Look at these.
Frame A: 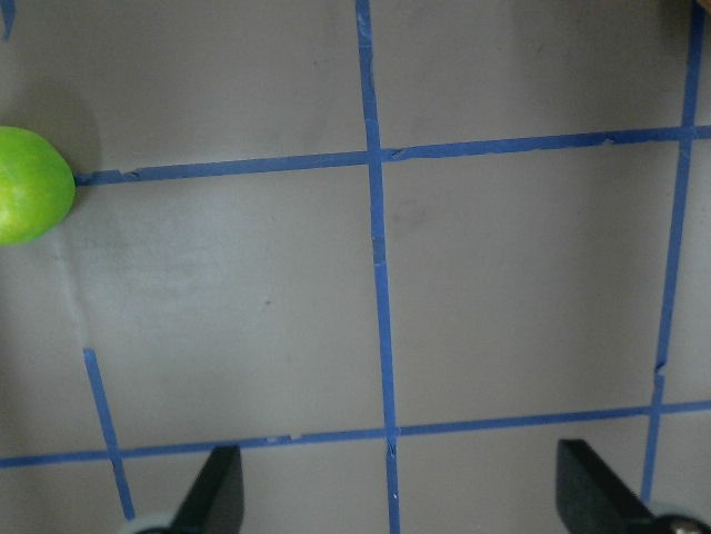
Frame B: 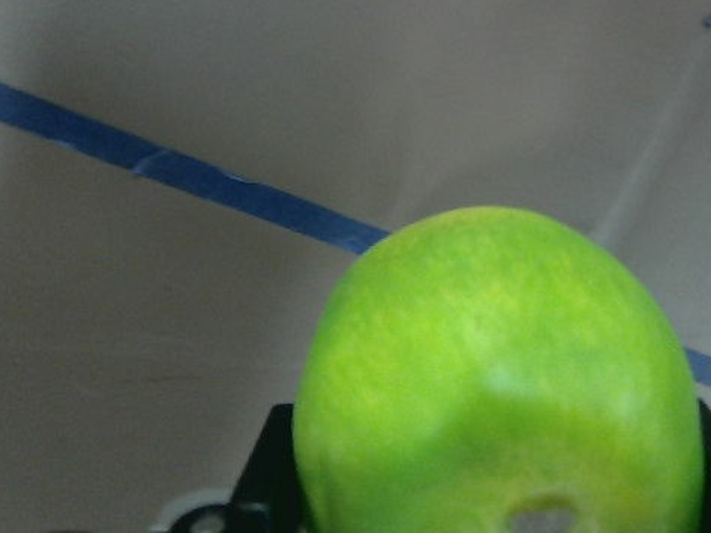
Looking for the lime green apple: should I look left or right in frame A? left
